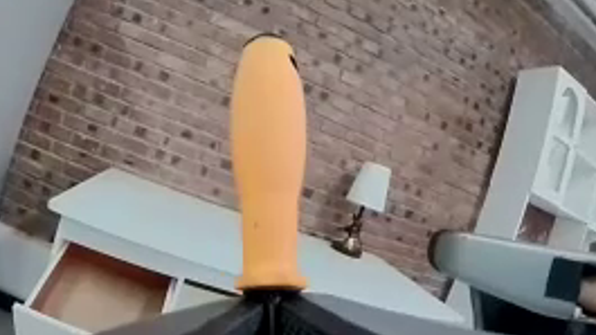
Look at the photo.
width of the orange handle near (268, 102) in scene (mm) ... 24
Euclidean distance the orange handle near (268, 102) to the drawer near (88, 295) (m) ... 0.92
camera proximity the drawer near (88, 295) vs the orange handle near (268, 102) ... orange handle
